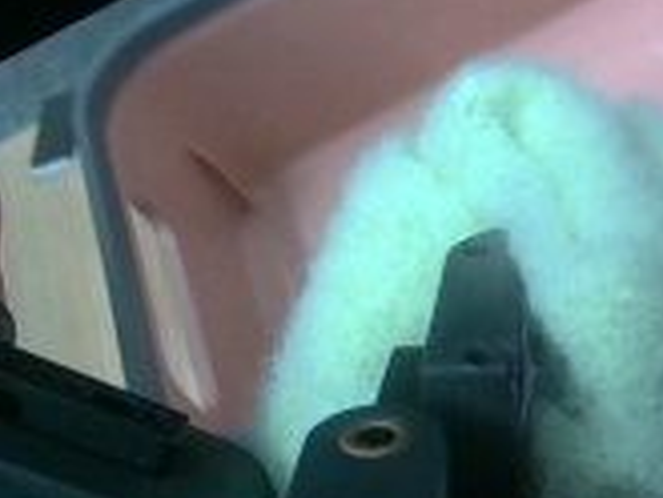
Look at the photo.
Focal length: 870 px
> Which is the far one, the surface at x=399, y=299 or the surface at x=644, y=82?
Of the surface at x=399, y=299 and the surface at x=644, y=82, the one with the larger depth is the surface at x=644, y=82.
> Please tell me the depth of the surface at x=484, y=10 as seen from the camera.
The depth at the surface at x=484, y=10 is 0.343 metres.
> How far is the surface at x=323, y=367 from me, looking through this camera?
Along the camera's viewing axis, the surface at x=323, y=367 is 0.101 metres out.
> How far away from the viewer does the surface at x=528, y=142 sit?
Along the camera's viewing axis, the surface at x=528, y=142 is 0.097 metres out.
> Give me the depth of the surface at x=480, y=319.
The distance from the camera to the surface at x=480, y=319 is 0.080 metres.
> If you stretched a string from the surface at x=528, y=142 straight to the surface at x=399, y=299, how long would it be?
The Euclidean distance from the surface at x=528, y=142 to the surface at x=399, y=299 measures 0.023 metres.
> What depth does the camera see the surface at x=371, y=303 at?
The estimated depth of the surface at x=371, y=303 from the camera is 0.100 metres.
